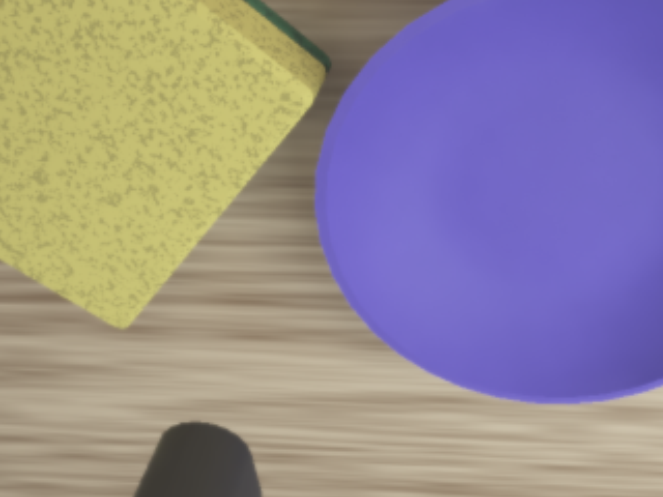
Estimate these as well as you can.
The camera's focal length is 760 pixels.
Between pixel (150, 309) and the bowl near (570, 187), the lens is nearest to the bowl near (570, 187).
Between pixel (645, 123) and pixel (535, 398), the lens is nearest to pixel (645, 123).
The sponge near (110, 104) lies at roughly 0.207m from the camera.
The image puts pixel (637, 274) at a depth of 0.225m.
